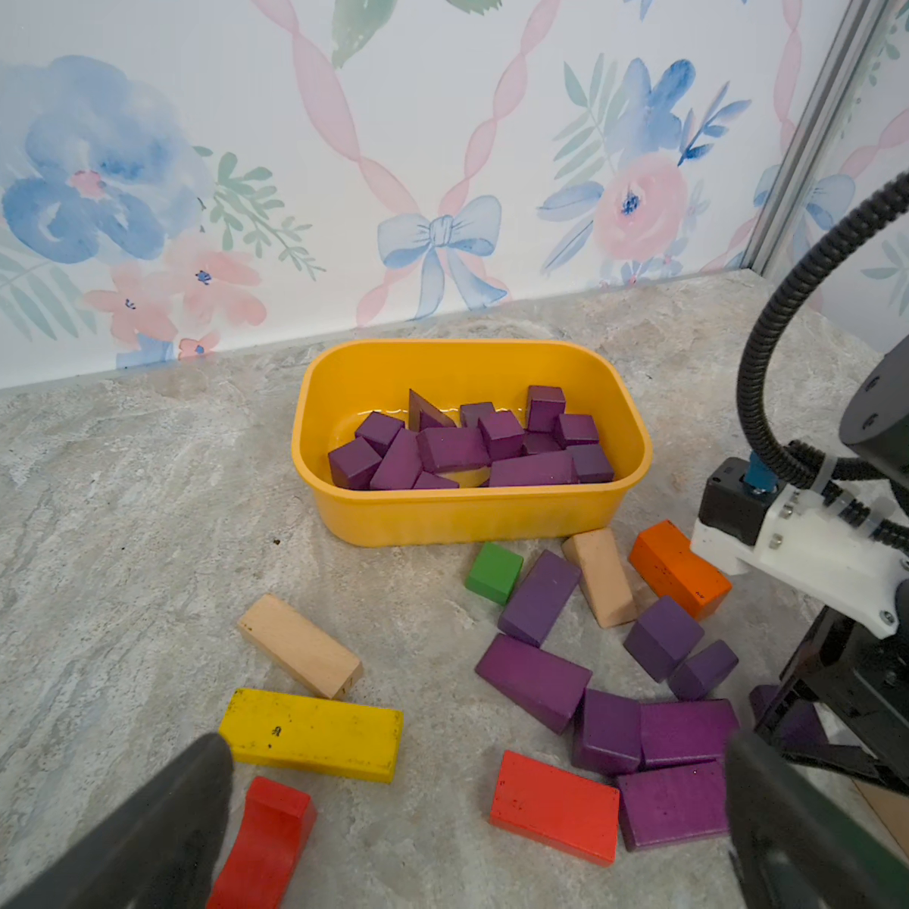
Input: With a horizontal ruler's zero at the left edge of the photo, which has the larger reading, the red block located at (280, 816) or the orange block located at (553, 806)? Return JSON.
Output: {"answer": "the orange block"}
Input: Pulling the tan block located at (290, 638) to centre it in the picture: is the leading edge its right or left side? Return JSON.
Output: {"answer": "right"}
Input: To crop this photo so the red block located at (280, 816) is cut out but the orange block located at (553, 806) stays in, which side should be trimmed: left or right? Return JSON.
Output: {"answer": "left"}
